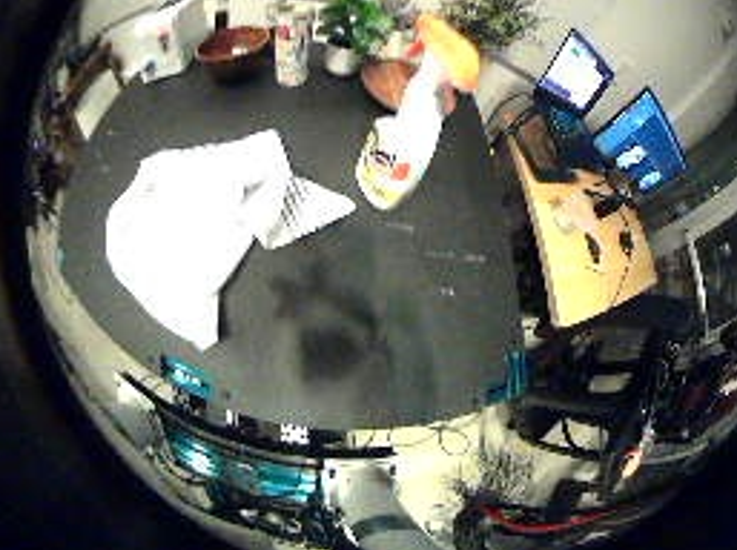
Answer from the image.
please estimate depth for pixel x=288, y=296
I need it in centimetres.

31.1 centimetres.

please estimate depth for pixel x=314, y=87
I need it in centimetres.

37.1 centimetres.

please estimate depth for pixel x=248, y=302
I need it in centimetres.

29.9 centimetres.

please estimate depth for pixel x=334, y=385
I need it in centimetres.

30.4 centimetres.

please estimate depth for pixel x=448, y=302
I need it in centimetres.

35.2 centimetres.

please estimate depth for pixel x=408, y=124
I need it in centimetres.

18.7 centimetres.

